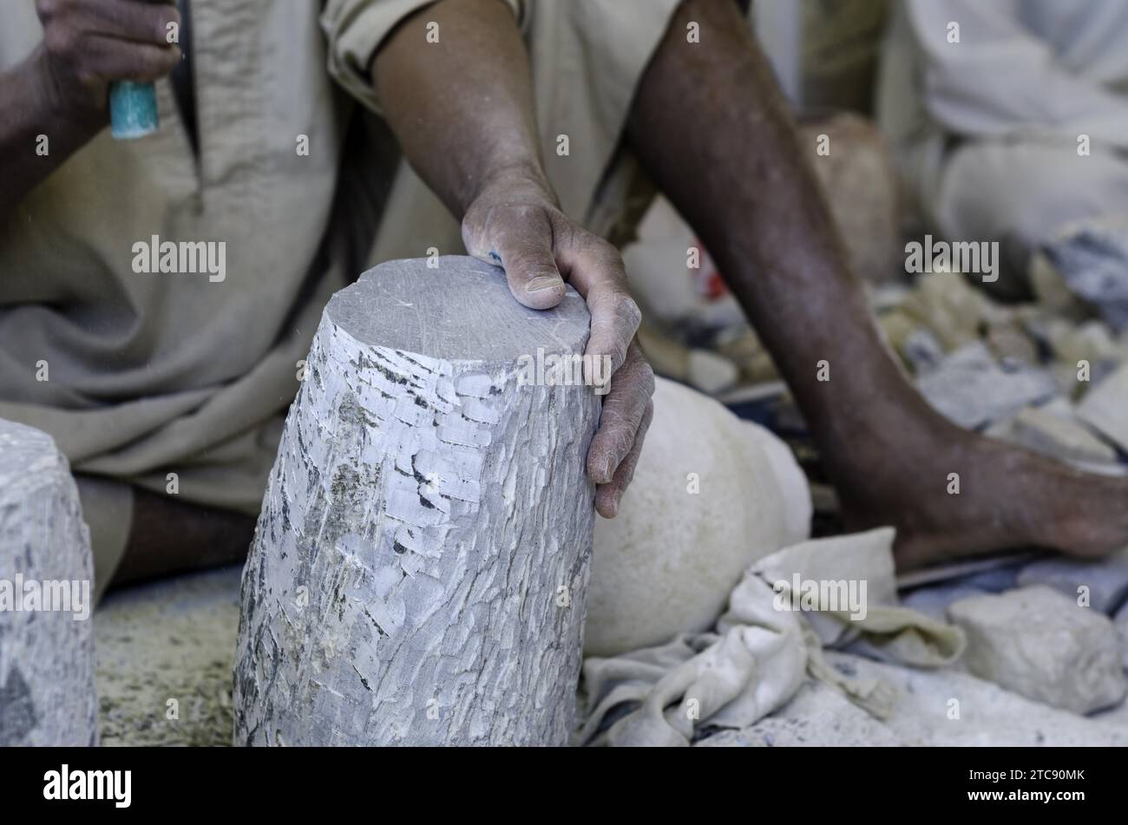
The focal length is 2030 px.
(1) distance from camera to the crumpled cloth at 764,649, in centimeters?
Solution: About 139.5 centimeters
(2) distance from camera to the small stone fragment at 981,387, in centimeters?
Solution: About 195.5 centimeters
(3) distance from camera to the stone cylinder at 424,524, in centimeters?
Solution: About 115.6 centimeters
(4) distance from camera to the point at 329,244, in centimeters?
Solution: About 158.5 centimeters
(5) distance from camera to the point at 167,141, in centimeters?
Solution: About 146.7 centimeters
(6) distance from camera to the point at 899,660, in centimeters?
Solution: About 151.1 centimeters
